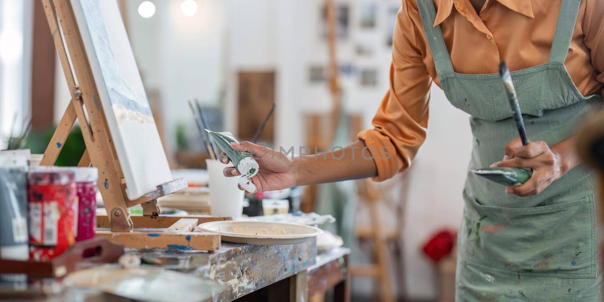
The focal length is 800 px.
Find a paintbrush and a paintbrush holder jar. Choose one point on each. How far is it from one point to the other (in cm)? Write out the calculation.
Paintbrush: at (513, 101), depth ≈ 126.9 cm
Paintbrush holder jar: at (223, 191), depth ≈ 171.7 cm
Difference across the image ≈ 53.1 cm
Depth difference = 171.7 − 126.9 = 44.8 cm
Total distance = √(difference across the image² + depth difference²) = √(53.1² + 44.8²) = 69.5 cm
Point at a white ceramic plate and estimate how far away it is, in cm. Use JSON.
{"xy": [260, 231], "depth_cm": 153.1}
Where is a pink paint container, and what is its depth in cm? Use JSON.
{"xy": [86, 202], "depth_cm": 120.5}
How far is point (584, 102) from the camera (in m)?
1.554
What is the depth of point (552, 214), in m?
1.556
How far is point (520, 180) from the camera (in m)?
1.333
